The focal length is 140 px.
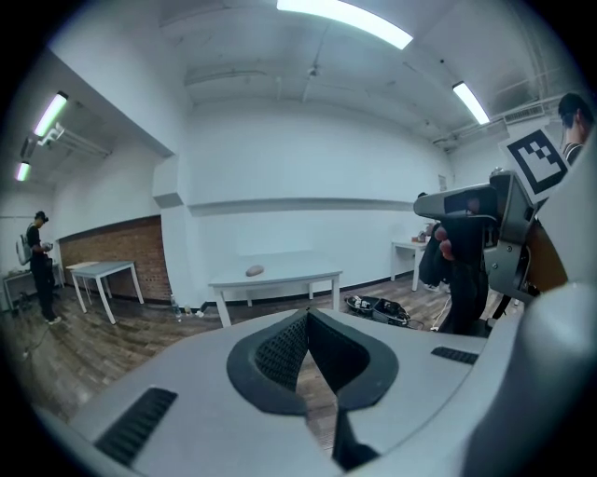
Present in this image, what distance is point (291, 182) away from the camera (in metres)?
1.775

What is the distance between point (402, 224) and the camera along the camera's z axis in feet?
7.852

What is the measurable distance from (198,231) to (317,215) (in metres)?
1.737

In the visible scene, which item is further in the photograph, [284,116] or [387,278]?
[387,278]

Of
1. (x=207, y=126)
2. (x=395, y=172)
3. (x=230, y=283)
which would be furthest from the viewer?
(x=395, y=172)

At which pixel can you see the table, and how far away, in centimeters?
[280, 279], 98.3 centimeters

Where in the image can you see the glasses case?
[255, 271]

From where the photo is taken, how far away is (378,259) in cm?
234.3

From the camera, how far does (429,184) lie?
7.707 feet

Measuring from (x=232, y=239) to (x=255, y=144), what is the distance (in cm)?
133.6

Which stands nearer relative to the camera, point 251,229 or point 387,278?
point 251,229

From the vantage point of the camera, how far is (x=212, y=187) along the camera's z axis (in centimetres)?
156.8

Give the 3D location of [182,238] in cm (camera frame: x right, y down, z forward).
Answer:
(-159.3, -1.8, 151.4)

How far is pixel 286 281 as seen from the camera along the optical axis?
0.998 meters

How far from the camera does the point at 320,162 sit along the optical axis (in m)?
1.830

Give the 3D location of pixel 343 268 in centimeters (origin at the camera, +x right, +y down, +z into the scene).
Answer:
(64.4, 47.8, 221.2)

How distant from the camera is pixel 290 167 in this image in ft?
5.756

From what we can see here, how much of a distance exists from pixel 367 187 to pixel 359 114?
4.597 feet

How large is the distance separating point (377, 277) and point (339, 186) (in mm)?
1743
